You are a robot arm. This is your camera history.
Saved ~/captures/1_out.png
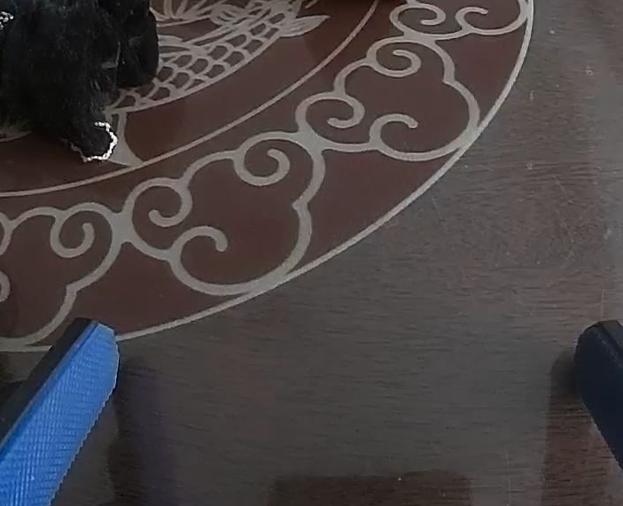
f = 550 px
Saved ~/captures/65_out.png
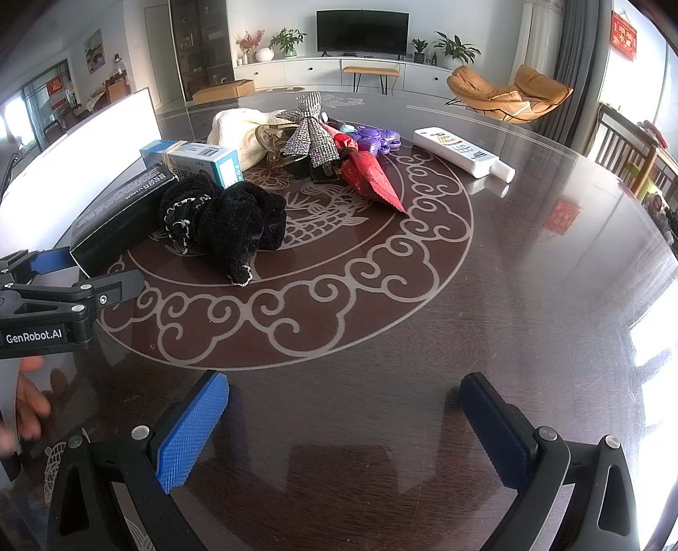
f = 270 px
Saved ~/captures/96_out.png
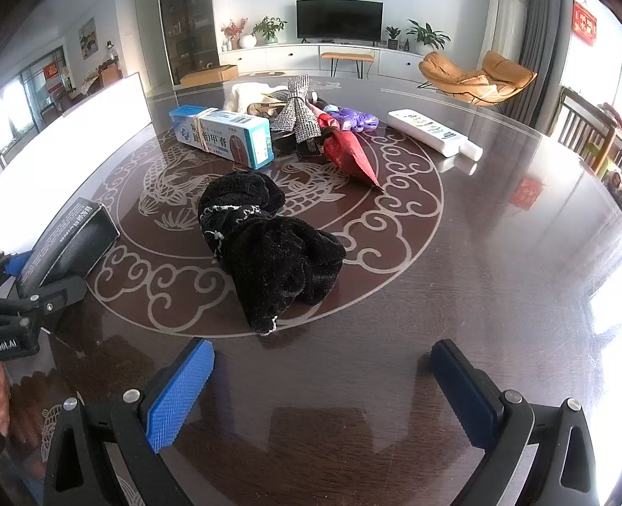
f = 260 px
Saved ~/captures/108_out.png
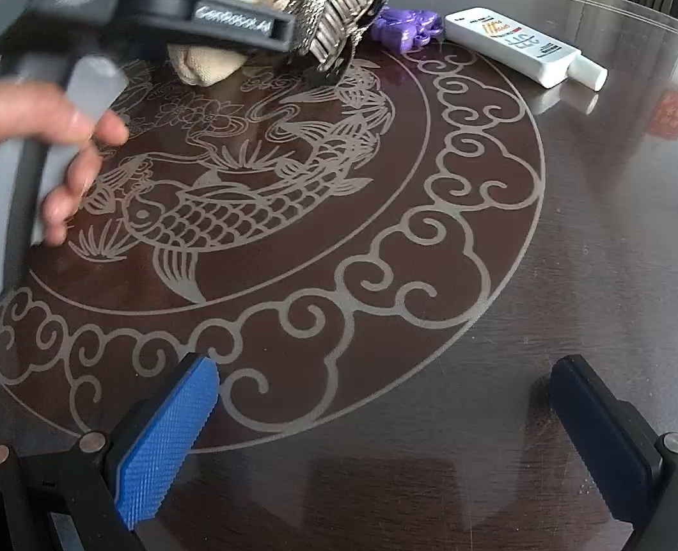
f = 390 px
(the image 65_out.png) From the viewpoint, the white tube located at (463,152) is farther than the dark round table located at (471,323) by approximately 0.102 metres.
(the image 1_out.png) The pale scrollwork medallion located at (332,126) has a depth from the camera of 0.153 metres.
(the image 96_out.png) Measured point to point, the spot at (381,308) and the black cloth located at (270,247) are 0.063 metres apart.
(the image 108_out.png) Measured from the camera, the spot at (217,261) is 0.145 metres away.
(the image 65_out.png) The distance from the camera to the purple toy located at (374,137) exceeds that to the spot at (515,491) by 0.160 metres.
